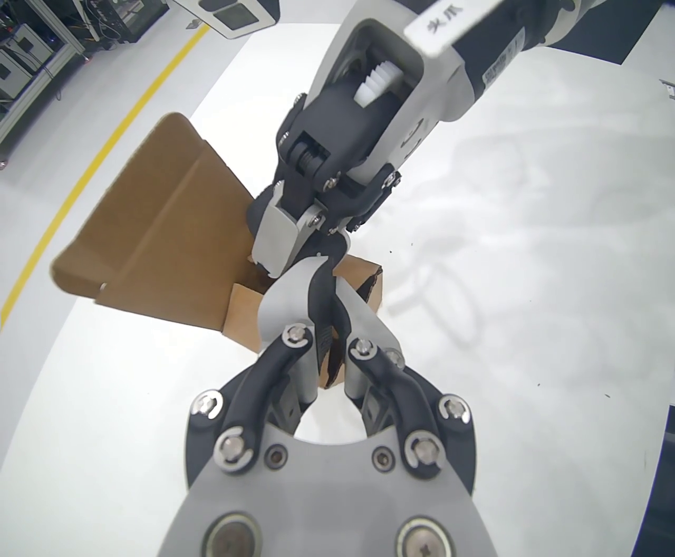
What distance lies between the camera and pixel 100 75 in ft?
5.826

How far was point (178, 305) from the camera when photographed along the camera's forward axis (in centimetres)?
13.0

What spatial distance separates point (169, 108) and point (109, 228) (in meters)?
1.939

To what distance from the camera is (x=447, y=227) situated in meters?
0.239

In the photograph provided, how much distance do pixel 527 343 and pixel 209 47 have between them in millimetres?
2354

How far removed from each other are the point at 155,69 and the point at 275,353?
8.096 feet

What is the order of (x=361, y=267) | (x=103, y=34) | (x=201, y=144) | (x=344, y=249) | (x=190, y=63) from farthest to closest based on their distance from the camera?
(x=103, y=34)
(x=190, y=63)
(x=361, y=267)
(x=344, y=249)
(x=201, y=144)

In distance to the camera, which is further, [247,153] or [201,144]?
[247,153]

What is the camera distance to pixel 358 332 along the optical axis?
0.093m

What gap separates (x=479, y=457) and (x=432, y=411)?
166mm

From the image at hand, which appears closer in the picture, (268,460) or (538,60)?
(268,460)

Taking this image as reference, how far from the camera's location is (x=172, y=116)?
0.085 metres

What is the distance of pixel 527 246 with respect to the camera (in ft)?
0.718

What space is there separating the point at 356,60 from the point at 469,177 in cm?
21.4

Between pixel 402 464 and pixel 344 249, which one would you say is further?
pixel 344 249

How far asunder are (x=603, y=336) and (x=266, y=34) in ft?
1.940

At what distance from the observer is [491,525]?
0.537ft

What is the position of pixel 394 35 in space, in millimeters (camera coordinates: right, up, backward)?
(20, 75, -72)

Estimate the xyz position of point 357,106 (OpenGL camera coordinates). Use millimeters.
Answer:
(9, 59, -83)

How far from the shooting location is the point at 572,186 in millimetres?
226

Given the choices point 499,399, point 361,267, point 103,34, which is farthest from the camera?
point 103,34

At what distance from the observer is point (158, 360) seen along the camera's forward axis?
0.256 meters

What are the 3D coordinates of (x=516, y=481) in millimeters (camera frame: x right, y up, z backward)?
(136, -145, -169)
